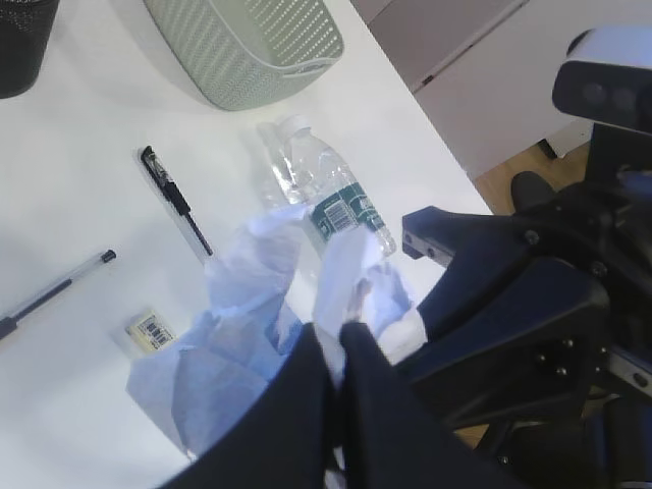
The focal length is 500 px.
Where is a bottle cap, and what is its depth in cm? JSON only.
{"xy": [290, 126], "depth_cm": 52.3}
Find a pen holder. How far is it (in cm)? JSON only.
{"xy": [25, 19], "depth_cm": 33.0}
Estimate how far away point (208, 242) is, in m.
0.441
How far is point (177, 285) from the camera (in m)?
0.407
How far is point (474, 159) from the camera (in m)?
1.664
